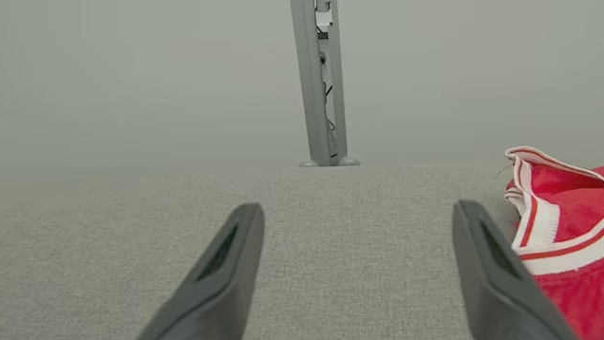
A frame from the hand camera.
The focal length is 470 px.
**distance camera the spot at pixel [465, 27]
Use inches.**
Estimated at 27.6 inches.

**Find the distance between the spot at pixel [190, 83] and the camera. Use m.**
It's 0.803 meters away.

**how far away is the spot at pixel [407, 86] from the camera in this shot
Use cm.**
It's 75.8 centimeters away.

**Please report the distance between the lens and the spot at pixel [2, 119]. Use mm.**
Its depth is about 878 millimeters.

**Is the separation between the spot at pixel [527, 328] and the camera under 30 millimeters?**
no

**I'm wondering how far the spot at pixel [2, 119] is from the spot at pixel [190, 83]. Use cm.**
Around 35.5 centimeters, point to point.

